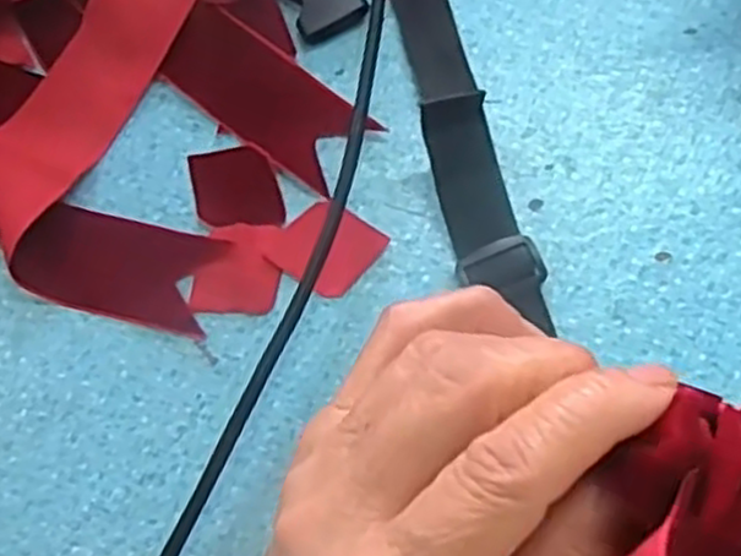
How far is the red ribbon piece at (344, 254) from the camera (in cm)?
33.9
